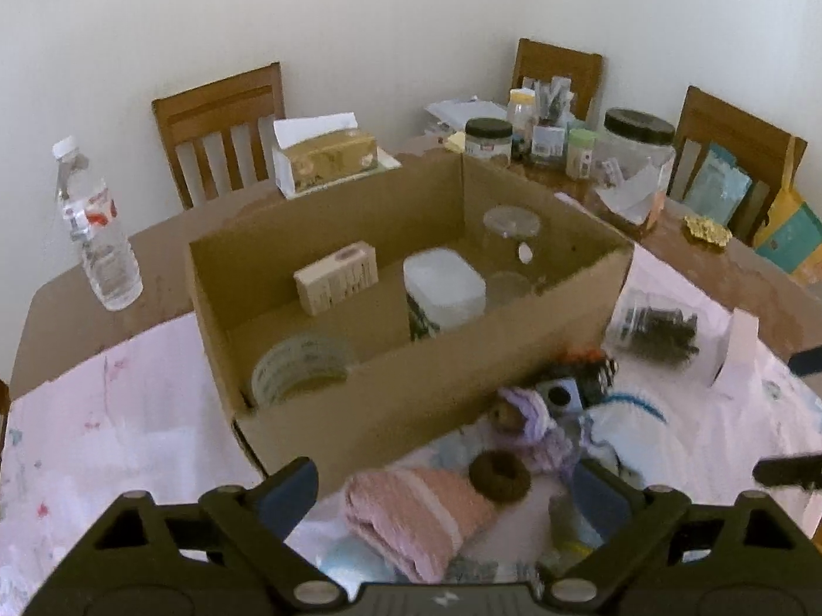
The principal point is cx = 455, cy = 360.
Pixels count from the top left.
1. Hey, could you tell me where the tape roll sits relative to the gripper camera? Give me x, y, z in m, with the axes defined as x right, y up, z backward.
(-0.112, -0.006, -0.325)
